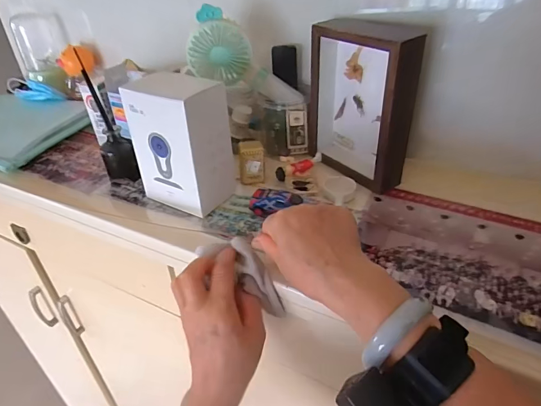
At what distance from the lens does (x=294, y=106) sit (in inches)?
22.21

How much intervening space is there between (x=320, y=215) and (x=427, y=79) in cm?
30.1

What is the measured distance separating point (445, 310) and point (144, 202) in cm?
38.4

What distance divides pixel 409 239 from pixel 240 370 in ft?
0.754

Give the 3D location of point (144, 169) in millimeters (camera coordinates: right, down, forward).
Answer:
(-160, -43, 490)

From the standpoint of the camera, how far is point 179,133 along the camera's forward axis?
421mm

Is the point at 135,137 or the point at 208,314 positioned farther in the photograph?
the point at 135,137

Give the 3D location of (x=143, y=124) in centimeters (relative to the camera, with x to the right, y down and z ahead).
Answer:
(-14.8, -9.1, 44.7)

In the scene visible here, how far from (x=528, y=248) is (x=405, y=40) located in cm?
26.0

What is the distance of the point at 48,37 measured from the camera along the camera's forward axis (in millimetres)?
793

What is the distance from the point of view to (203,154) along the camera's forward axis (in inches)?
17.40

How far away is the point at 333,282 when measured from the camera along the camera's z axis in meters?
0.296

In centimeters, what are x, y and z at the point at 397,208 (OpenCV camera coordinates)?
(15.8, 0.7, 47.8)

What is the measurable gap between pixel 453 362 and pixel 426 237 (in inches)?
7.65

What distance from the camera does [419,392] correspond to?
0.264 m

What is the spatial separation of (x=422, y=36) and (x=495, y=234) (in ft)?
0.768

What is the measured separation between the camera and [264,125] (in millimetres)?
588

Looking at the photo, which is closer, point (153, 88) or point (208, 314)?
point (208, 314)

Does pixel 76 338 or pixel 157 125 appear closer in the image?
pixel 157 125

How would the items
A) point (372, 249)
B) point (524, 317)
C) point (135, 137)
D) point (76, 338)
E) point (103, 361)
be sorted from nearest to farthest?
point (524, 317) < point (372, 249) < point (135, 137) < point (76, 338) < point (103, 361)

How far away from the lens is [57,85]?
30.93 inches

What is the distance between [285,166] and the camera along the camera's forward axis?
0.536 m

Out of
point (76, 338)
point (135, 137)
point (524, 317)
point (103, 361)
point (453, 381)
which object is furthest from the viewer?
point (103, 361)
